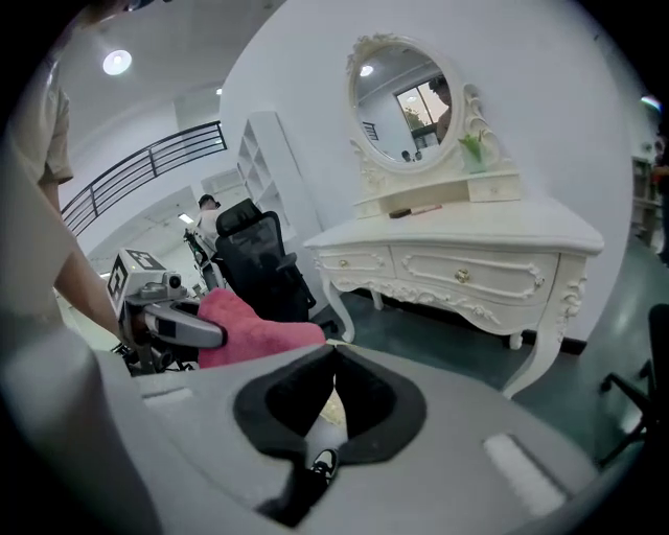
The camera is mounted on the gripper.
depth of the point at column 238, row 303
Round it. Tell me briefly. 7 inches.
depth of the point at column 298, row 134
Round it. Tell me briefly. 41 inches.
depth of the point at column 385, row 196
Round it. Tell me briefly. 27 inches.
depth of the point at column 424, row 145
Round it. Tell me briefly. 22 inches.
depth of the point at column 452, row 153
Round it. Tell me briefly. 18 inches.
depth of the point at column 394, row 331
Round it. Tell me briefly. 41 inches.
Is it more than 27 inches from the camera to the point at column 478, row 304? no
Calculate the distance from the point at column 452, row 153 to the point at column 478, row 304. Round it. Tell me briefly. Straight line: 23 inches.
